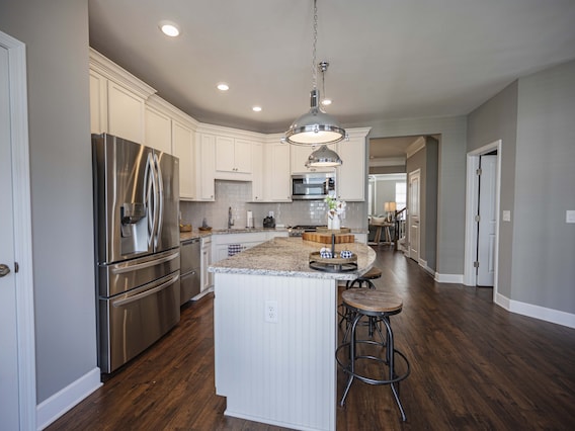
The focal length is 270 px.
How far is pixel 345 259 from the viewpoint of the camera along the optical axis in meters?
1.60

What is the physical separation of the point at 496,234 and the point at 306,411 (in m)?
3.63

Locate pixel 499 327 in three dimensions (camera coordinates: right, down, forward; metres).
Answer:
(2.27, 1.20, 2.99)

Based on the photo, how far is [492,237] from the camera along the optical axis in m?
4.34

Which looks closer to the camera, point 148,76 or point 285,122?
point 148,76

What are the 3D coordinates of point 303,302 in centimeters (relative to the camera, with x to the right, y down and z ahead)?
(9, 49, 154)

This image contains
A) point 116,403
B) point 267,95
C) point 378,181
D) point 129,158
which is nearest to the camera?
point 116,403

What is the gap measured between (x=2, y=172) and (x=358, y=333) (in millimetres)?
3053

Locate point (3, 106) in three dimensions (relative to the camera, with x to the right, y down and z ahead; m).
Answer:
(-1.47, -0.56, 1.34)

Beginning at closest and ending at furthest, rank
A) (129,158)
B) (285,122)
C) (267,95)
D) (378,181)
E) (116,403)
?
(116,403) → (129,158) → (267,95) → (285,122) → (378,181)

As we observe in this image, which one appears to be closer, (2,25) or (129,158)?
(2,25)

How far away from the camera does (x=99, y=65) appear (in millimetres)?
2191

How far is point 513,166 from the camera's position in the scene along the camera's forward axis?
340 centimetres

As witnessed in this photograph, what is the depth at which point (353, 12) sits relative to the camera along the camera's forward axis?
2.09 metres

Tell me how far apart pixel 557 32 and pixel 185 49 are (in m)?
3.33

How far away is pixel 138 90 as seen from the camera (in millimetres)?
2674

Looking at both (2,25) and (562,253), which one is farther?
(562,253)

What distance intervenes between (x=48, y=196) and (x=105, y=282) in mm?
715

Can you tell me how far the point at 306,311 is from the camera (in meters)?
1.54

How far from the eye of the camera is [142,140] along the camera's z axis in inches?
109

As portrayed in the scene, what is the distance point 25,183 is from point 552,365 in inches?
155

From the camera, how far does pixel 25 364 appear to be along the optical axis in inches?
56.5

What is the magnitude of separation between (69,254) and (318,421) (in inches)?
72.0
